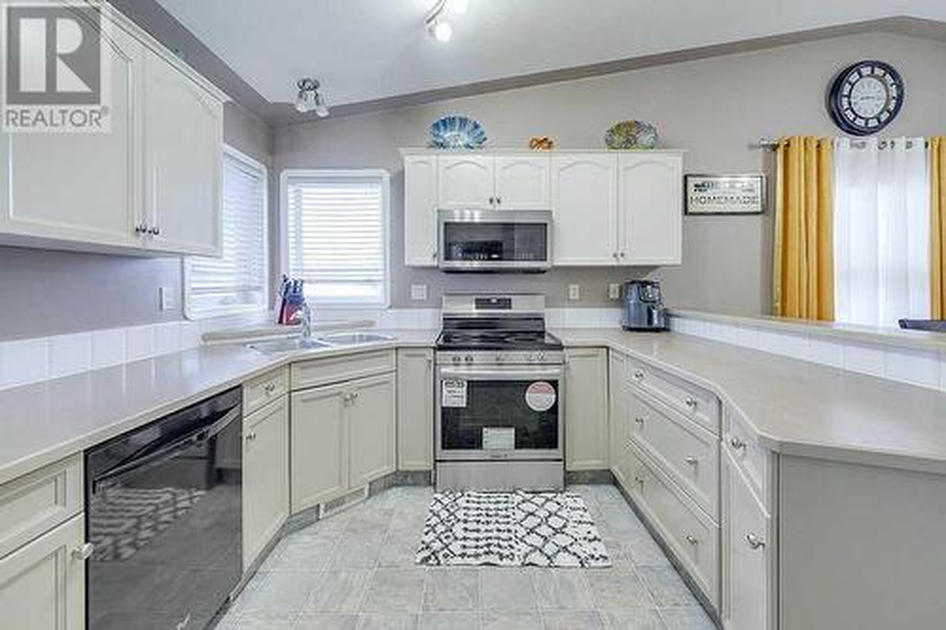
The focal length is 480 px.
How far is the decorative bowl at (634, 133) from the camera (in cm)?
325.6
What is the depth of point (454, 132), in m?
3.23
